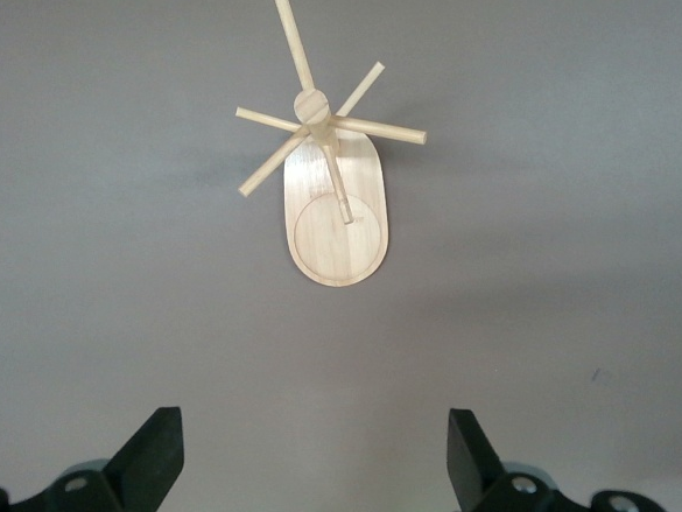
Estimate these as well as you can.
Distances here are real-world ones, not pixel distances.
point 215,226 to point 133,289 straight line: 152 mm
straight-line distance point 652,302 to point 520,364: 203 mm
point 520,364 depth value: 647 mm
line length point 47,288 to point 231,182: 312 mm
estimated depth of point 652,302: 630 mm
